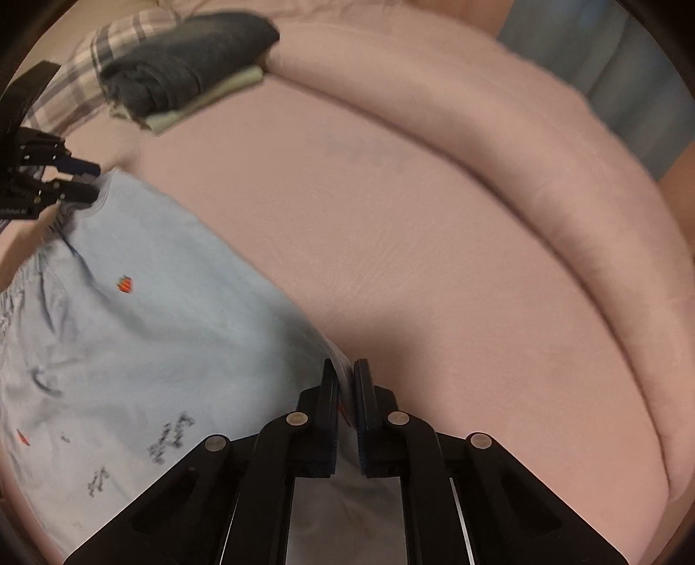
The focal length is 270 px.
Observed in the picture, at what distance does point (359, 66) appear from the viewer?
0.719 feet

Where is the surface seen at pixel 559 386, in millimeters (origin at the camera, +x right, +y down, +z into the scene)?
(153, 67, 138)

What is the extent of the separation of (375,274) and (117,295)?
0.161 meters

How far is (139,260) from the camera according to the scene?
0.433ft

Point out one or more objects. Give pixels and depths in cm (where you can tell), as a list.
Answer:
- rolled pink quilt (521,151): 17.9 cm
- plaid cloth (104,47)

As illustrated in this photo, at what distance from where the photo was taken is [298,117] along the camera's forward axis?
8.45 inches

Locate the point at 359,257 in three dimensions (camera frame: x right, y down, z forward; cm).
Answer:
(0.8, -2.0, 15.6)

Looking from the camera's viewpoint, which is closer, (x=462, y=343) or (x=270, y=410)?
(x=270, y=410)

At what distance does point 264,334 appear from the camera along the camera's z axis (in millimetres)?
124

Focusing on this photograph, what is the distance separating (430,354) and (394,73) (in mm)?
267

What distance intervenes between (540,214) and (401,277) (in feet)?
0.547

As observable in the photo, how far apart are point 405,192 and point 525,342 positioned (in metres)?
0.137

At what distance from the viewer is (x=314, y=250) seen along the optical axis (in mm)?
153

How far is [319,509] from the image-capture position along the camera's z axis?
9.6 cm

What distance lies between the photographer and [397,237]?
0.546 feet

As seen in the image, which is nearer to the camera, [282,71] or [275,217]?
[275,217]

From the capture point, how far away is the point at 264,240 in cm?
15.0

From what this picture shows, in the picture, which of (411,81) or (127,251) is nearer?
(127,251)
